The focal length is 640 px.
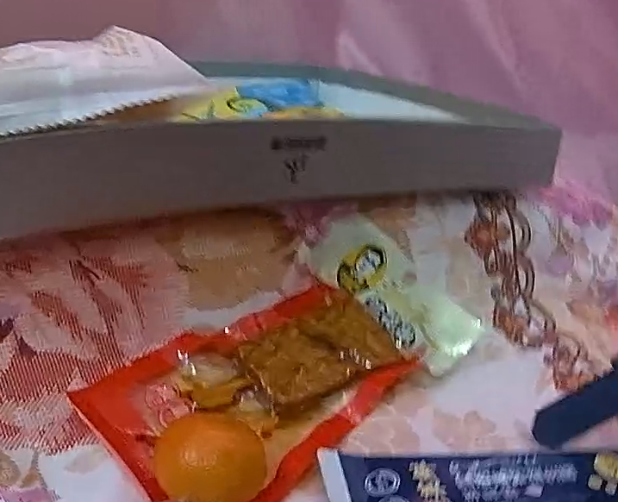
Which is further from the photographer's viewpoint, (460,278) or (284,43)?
(284,43)

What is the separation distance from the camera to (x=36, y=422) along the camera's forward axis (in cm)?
20.4

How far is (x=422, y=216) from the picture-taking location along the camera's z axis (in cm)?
31.1

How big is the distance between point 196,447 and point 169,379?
0.175 ft

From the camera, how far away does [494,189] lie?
0.346m

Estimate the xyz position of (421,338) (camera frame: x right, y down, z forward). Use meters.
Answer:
(0.049, 0.037, 0.276)

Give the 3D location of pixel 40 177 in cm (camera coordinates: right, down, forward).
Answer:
(-8.4, -2.6, 19.4)

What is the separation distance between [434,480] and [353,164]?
0.422 feet

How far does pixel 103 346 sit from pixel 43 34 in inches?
10.69

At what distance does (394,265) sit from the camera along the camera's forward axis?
0.943 ft

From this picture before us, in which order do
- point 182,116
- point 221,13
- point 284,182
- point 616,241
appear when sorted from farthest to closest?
point 221,13
point 616,241
point 284,182
point 182,116

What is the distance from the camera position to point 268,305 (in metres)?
0.266

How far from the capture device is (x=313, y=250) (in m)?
0.281

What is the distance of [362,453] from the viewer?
22.1 cm

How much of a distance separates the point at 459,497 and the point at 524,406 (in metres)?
0.088

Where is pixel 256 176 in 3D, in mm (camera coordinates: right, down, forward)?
(-19, -28, 239)

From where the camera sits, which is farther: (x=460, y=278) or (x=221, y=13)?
(x=221, y=13)

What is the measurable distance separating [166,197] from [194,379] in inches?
2.66

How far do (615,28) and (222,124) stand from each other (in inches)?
22.65

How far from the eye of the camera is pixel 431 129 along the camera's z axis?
280 mm

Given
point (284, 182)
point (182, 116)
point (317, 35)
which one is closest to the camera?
point (182, 116)

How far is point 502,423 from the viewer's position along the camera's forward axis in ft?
0.832

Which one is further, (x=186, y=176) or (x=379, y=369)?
(x=379, y=369)
